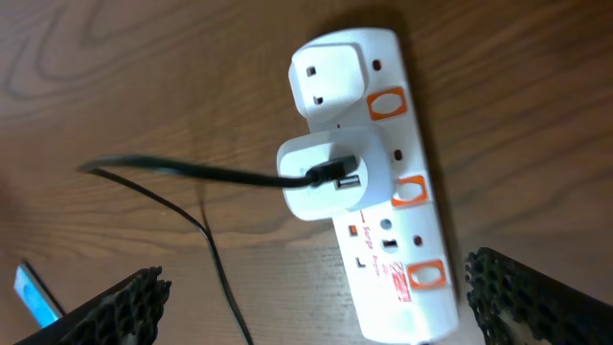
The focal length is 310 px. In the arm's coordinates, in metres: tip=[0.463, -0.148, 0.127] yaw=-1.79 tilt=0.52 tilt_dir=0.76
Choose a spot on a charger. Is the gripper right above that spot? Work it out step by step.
Charger: at (320, 201)
Going straight down, the gripper lands at: (379, 204)
Gap right in the picture ≈ -0.028 m
Gap up in the picture ≈ 0.005 m
Picture right, in the arm's axes = (cos(yaw), sin(yaw)) = (cos(-1.79), sin(-1.79)) = (-0.217, -0.976)
Picture up, in the arm's axes = (-sin(yaw), cos(yaw)) = (0.976, -0.217)
Move = gap right * picture right + gap up * picture up = -0.028 * (-0.217, -0.976) + 0.005 * (0.976, -0.217) = (0.011, 0.026) m
New position = tip + move = (0.463, -0.148) + (0.011, 0.026) = (0.474, -0.122) m
Distance to move = sqrt(0.011^2 + 0.026^2) = 0.028 m
Lined up (within 0.02 m)? 0.028 >= 0.02, so no
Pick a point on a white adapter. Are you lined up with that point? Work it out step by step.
White adapter: at (348, 76)
Going straight down, the gripper lands at: (379, 204)
Gap right in the picture ≈ -0.020 m
Gap up in the picture ≈ 0.076 m
Picture right, in the arm's axes = (cos(yaw), sin(yaw)) = (cos(-1.79), sin(-1.79)) = (-0.217, -0.976)
Picture up, in the arm's axes = (-sin(yaw), cos(yaw)) = (0.976, -0.217)
Move = gap right * picture right + gap up * picture up = -0.020 * (-0.217, -0.976) + 0.076 * (0.976, -0.217) = (0.079, 0.003) m
New position = tip + move = (0.463, -0.148) + (0.079, 0.003) = (0.542, -0.145) m
Distance to move = sqrt(0.079^2 + 0.003^2) = 0.079 m
Lined up (within 0.02 m)? 0.079 >= 0.02, so no
